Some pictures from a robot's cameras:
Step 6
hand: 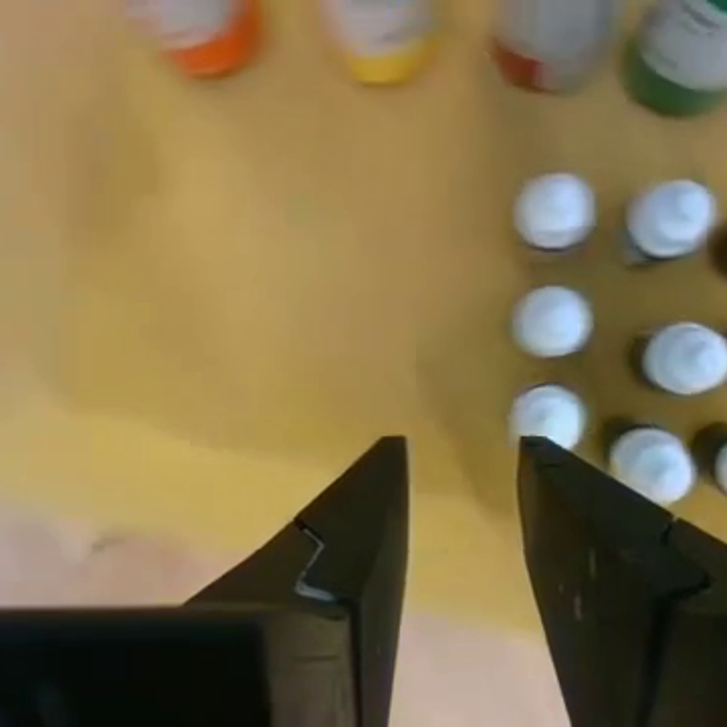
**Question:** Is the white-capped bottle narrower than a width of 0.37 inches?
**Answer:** No

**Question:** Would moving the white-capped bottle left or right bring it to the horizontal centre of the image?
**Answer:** left

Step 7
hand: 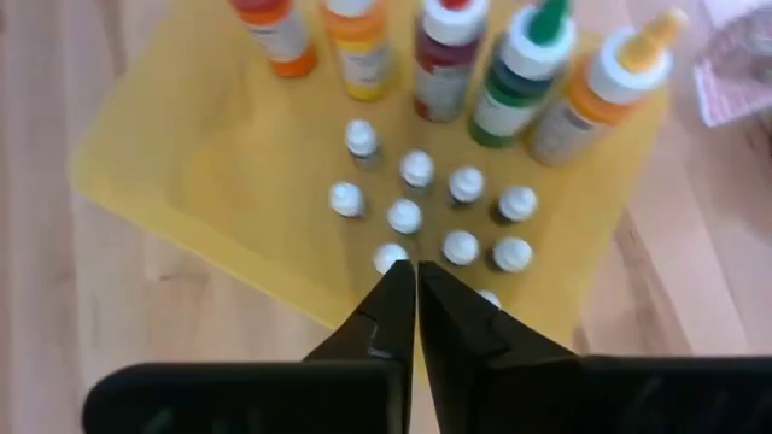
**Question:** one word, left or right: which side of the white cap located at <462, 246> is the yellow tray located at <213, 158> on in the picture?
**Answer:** left

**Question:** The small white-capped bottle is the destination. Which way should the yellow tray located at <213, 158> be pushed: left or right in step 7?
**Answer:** right

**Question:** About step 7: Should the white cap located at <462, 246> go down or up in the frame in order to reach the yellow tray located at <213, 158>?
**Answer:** up

